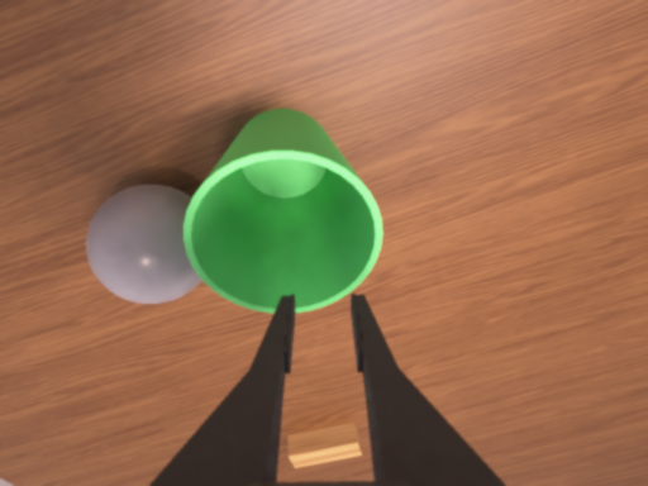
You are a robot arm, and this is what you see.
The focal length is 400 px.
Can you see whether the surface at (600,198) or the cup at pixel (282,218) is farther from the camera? The surface at (600,198)
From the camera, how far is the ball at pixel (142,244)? 19.4 cm
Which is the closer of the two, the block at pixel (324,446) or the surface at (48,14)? The surface at (48,14)
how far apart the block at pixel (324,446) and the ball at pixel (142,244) 30.2 cm
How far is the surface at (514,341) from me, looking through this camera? 35.9 cm
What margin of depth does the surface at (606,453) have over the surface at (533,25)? 29.8 cm
